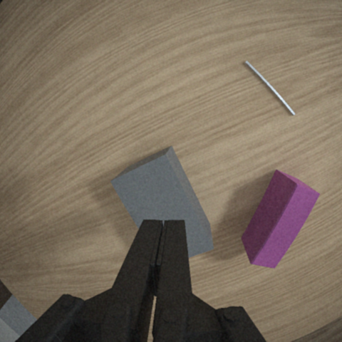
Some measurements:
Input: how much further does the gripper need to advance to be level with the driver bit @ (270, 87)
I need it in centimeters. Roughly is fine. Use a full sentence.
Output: Along where the gripper points, the separation between its tips and the driver bit @ (270, 87) is 7 centimeters.
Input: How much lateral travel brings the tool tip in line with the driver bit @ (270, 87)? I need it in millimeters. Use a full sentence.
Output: To line the gripper up with the driver bit @ (270, 87), it needs to move 79 millimeters right.
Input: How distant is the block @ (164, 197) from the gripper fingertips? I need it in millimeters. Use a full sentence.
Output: The distance from the fingertips to the block @ (164, 197) is 35 millimeters.
